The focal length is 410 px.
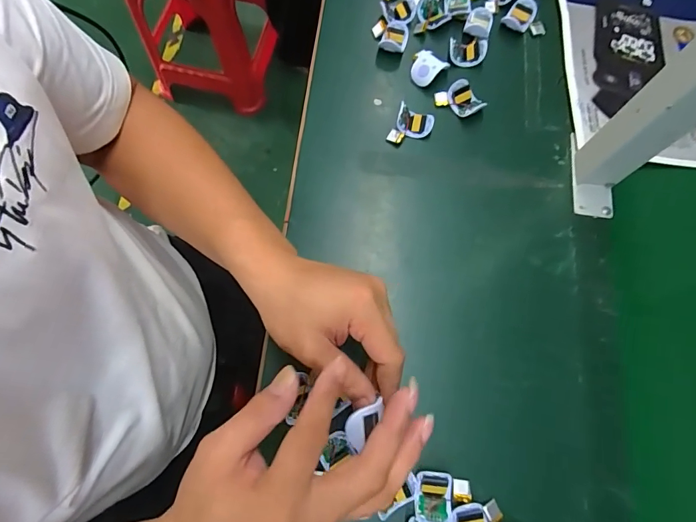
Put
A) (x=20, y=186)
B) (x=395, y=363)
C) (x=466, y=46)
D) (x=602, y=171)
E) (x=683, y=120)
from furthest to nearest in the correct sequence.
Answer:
1. (x=466, y=46)
2. (x=602, y=171)
3. (x=683, y=120)
4. (x=395, y=363)
5. (x=20, y=186)

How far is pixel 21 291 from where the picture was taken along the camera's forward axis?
208 mm

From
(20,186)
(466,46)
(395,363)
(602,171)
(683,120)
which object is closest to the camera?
(20,186)

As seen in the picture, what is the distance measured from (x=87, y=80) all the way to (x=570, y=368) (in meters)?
0.464

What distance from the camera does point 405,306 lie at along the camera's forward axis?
408 millimetres

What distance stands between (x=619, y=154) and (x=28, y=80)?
46.0 cm

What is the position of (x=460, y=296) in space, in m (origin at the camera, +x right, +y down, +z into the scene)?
(0.111, 0.036, 0.405)

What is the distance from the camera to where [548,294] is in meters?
0.405

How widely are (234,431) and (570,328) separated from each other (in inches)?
12.63

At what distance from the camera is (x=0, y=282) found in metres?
0.197

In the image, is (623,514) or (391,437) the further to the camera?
(623,514)

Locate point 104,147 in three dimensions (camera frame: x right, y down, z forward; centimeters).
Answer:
(-20.3, -9.4, 33.6)

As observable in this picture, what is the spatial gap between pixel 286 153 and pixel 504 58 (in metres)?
0.864

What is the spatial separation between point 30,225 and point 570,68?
1.785 ft

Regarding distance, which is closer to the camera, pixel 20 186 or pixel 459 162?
pixel 20 186

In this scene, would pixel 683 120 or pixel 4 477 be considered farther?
pixel 683 120

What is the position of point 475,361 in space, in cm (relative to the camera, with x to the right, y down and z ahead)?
(12.2, 9.6, 39.2)

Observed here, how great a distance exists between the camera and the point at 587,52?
48.8cm

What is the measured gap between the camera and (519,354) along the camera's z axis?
0.390m

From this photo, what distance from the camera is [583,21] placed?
503 mm

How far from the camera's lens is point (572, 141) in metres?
0.456

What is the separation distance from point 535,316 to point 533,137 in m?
0.202

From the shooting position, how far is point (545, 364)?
0.384m
